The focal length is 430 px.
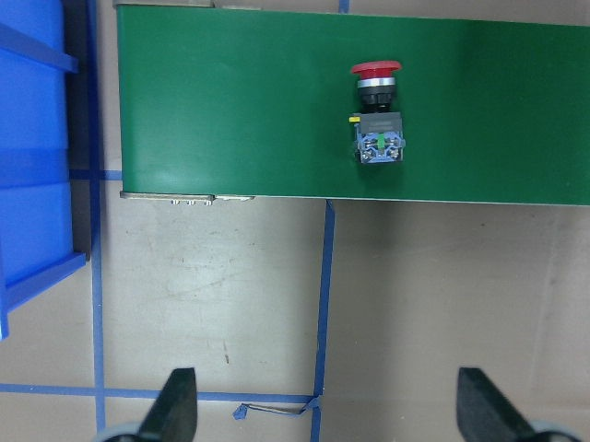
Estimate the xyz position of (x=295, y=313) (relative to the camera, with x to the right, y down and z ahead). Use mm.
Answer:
(-2, 98, 461)

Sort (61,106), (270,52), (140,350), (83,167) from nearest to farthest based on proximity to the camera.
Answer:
(270,52), (61,106), (83,167), (140,350)

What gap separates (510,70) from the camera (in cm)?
35.8

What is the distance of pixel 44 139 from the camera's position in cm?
37.7

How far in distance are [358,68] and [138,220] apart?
0.860 feet

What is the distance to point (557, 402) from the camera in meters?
0.485

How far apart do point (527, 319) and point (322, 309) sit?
0.226m

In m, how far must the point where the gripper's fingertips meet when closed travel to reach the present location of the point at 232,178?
0.235

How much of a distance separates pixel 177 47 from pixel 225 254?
0.669 ft

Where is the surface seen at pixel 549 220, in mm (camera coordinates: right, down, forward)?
(265, -2, 448)

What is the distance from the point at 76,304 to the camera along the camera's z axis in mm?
453

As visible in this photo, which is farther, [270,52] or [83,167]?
[83,167]

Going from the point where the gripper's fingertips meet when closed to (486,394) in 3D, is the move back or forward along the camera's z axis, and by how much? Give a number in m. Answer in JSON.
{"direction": "back", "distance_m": 0.036}

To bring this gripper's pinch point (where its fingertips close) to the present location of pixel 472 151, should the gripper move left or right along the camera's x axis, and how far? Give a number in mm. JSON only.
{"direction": "right", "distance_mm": 138}

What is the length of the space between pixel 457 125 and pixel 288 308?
24.7 centimetres

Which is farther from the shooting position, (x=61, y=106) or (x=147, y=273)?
(x=147, y=273)

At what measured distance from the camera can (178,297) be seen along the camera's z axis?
1.491ft

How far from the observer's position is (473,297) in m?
0.462

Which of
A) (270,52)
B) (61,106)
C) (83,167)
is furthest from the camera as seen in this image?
(83,167)

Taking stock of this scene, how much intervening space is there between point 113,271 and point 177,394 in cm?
35.8

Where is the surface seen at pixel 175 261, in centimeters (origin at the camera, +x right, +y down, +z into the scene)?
(-12.8, 4.1, 44.8)

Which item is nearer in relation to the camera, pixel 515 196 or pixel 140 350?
pixel 515 196

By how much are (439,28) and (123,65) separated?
0.854 feet

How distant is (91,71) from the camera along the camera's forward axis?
41.4 cm

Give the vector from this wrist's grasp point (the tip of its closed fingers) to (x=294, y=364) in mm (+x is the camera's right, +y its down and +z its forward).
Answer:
(-16, 98, 310)

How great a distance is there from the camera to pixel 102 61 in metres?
0.412

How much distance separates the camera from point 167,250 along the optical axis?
446mm
